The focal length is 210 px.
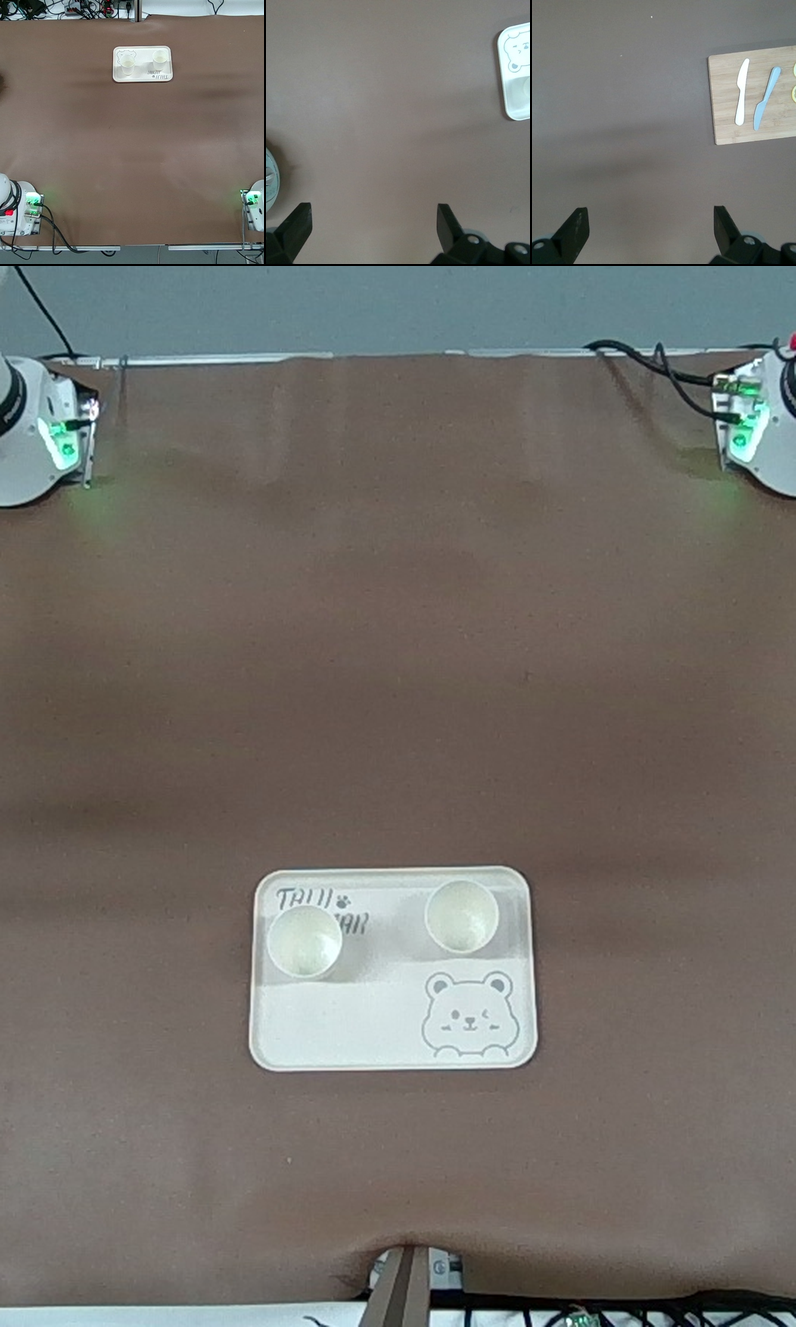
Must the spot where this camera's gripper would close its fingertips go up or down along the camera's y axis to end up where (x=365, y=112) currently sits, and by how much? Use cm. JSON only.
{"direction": "up", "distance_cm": 11.4}

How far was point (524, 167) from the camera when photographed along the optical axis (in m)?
0.568

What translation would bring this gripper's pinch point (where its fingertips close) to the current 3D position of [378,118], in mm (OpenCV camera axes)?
(-30, -98, 372)

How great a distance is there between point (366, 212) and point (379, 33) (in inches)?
18.07

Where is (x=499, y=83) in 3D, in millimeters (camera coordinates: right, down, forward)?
(248, -119, 534)

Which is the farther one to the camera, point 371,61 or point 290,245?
point 371,61

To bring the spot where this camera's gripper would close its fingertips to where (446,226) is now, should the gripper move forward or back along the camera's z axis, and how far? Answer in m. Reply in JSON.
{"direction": "back", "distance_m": 0.038}

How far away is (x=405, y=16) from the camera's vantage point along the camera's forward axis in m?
0.502

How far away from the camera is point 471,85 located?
0.532m

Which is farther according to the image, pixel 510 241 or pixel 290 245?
pixel 510 241

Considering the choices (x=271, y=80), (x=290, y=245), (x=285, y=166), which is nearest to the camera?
(x=290, y=245)

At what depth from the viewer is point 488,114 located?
544 millimetres

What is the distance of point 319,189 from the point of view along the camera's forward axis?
558mm

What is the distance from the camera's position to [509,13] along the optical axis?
510 millimetres

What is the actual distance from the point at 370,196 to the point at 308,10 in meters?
0.486

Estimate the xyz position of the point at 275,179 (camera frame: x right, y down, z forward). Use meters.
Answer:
(-0.291, 0.113, 0.486)

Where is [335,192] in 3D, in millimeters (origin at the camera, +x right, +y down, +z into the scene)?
(-168, 163, 560)

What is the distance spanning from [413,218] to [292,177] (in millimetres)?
343

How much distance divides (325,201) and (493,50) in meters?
0.572

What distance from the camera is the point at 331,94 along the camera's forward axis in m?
0.522

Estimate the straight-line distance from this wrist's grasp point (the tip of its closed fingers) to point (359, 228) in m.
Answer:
0.470

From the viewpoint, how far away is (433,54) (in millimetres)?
517

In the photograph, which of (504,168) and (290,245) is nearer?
(290,245)

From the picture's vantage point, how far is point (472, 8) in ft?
1.657

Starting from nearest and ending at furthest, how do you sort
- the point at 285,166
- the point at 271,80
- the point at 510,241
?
1. the point at 271,80
2. the point at 285,166
3. the point at 510,241

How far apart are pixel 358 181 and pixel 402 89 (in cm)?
26.4

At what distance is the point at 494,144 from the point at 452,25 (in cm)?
31.2
